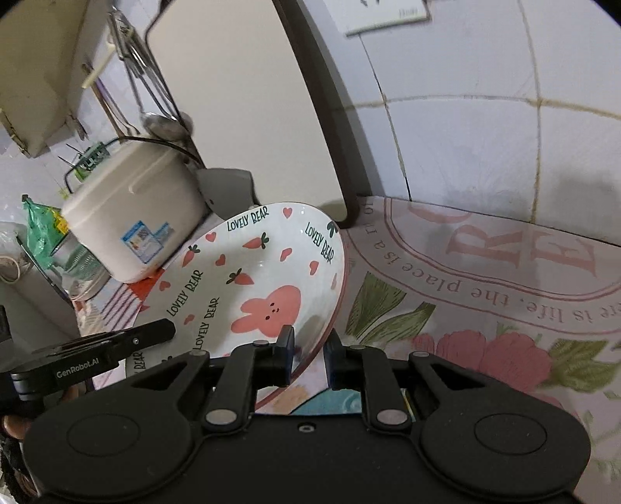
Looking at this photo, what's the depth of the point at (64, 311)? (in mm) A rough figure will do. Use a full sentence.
From the look of it, the point at (64, 311) is 1280 millimeters from the camera.
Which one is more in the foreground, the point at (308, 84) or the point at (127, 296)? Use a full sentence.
When the point at (308, 84) and the point at (127, 296) are compared by distance to the camera, the closer is the point at (308, 84).
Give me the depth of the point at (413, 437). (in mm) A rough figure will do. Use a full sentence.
The camera is separated from the point at (413, 437) by 52 millimeters.
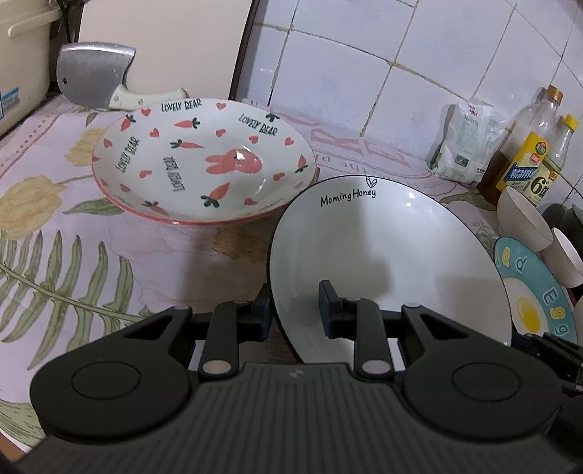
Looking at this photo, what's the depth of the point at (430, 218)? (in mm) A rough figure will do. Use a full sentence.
From the look of it, the point at (430, 218) is 216 millimeters from the camera.
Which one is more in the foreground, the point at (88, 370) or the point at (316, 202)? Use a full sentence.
When the point at (88, 370) and the point at (316, 202) are compared by distance to the camera, the closer is the point at (88, 370).
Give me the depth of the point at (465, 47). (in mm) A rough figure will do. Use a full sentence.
The camera is separated from the point at (465, 47) by 279 millimeters.
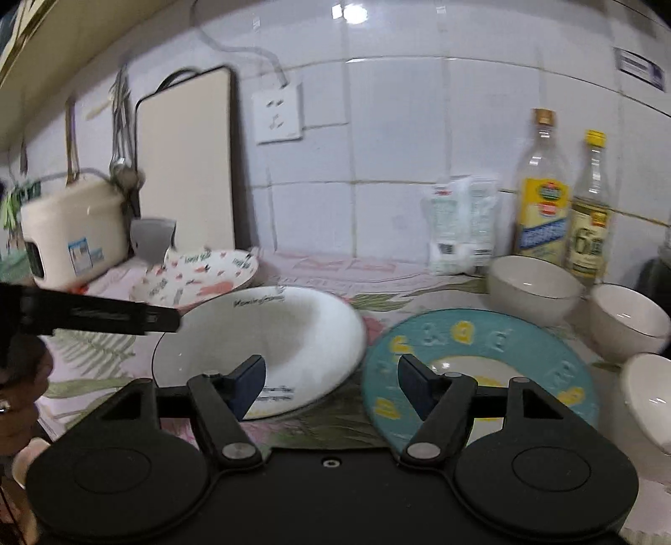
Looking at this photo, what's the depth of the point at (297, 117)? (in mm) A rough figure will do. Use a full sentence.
From the look of it, the point at (297, 117) is 446 millimeters from the camera.
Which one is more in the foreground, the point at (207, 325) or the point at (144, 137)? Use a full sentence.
When the point at (207, 325) and the point at (144, 137) are compared by distance to the camera, the closer is the point at (207, 325).
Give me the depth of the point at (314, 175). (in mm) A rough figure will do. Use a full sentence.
The camera is separated from the point at (314, 175) by 492 millimeters.
